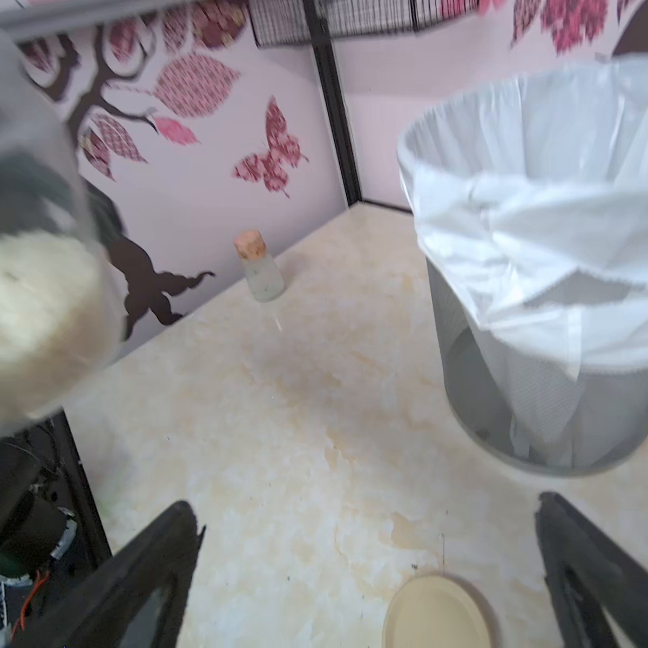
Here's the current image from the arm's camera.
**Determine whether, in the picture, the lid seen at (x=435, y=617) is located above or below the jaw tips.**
In the picture, the lid seen at (x=435, y=617) is below the jaw tips.

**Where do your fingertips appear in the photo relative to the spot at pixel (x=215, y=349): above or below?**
The fingertips appear below the spot at pixel (x=215, y=349) in the photo.

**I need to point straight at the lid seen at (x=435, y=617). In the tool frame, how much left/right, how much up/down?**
Shift 55 mm to the right and 251 mm down.

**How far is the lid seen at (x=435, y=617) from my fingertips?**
I'd put it at 275 mm.

